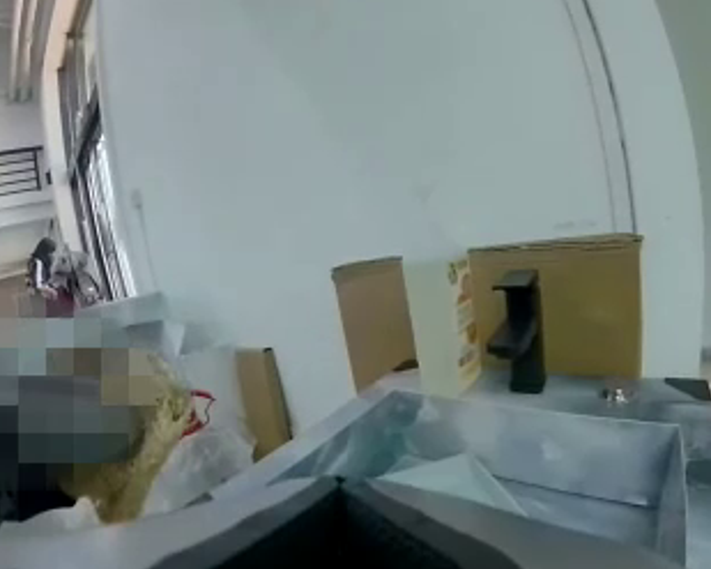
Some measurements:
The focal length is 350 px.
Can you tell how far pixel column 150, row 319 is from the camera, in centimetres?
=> about 110 cm
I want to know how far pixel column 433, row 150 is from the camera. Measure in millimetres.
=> about 617 mm
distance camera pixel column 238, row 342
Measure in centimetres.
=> about 123 cm
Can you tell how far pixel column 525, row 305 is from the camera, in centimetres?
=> about 43 cm
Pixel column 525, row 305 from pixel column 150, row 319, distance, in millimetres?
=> about 1158 mm
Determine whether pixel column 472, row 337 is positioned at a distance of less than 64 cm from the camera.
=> yes
